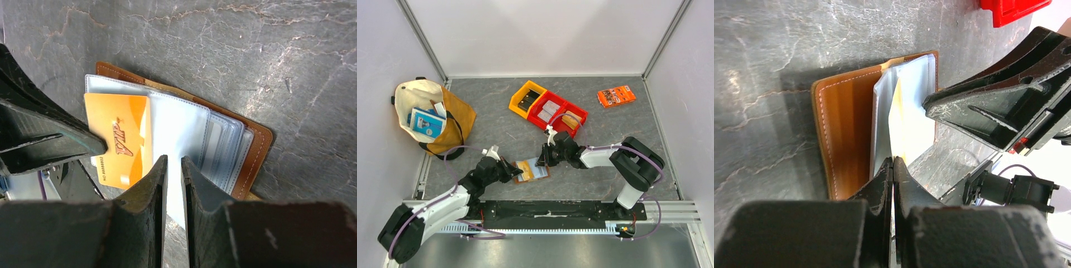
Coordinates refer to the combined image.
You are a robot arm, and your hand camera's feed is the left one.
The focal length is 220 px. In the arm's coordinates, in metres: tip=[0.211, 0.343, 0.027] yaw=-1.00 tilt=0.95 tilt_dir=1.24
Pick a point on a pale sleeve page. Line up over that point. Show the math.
Pale sleeve page: pixel (173, 158)
Spot straight below the gripper: (191, 154)
Gap right in the image ~ -0.008 m
Gap up in the image ~ -0.002 m
Image right, in the arm's axes = (cos(yaw), sin(yaw)) = (cos(-1.00), sin(-1.00)) = (0.540, -0.841)
Image up, in the arm's axes = (-sin(yaw), cos(yaw)) = (0.841, 0.540)
Move = gap right * image right + gap up * image up = -0.008 * (0.540, -0.841) + (-0.002) * (0.841, 0.540) = (-0.006, 0.006) m
New position = tip + move = (0.211, 0.343) + (-0.006, 0.006) = (0.205, 0.349) m
Distance to move = sqrt((-0.006)**2 + 0.006**2) = 0.008 m
Already lined up (within 0.02 m)? 0.008 < 0.02, so yes
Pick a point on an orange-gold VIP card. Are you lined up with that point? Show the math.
Orange-gold VIP card: pixel (119, 139)
Spot straight below the gripper: (191, 154)
Gap right in the image ~ -0.055 m
Gap up in the image ~ 0.008 m
Image right, in the arm's axes = (cos(yaw), sin(yaw)) = (cos(-1.00), sin(-1.00)) = (0.540, -0.841)
Image up, in the arm's axes = (-sin(yaw), cos(yaw)) = (0.841, 0.540)
Move = gap right * image right + gap up * image up = -0.055 * (0.540, -0.841) + 0.008 * (0.841, 0.540) = (-0.023, 0.051) m
New position = tip + move = (0.211, 0.343) + (-0.023, 0.051) = (0.188, 0.394) m
Distance to move = sqrt((-0.023)**2 + 0.051**2) = 0.056 m
Lined up (within 0.02 m)? 0.056 >= 0.02, so no
